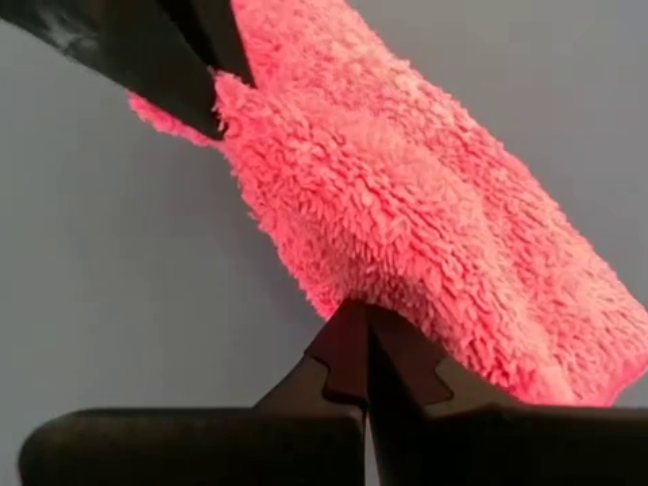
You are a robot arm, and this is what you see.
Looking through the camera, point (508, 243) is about 11.0 centimeters away.
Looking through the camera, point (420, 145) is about 11.4 centimeters away.
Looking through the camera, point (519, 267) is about 11.0 centimeters away.
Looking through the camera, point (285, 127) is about 10.1 centimeters away.
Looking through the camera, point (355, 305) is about 9.8 centimeters away.
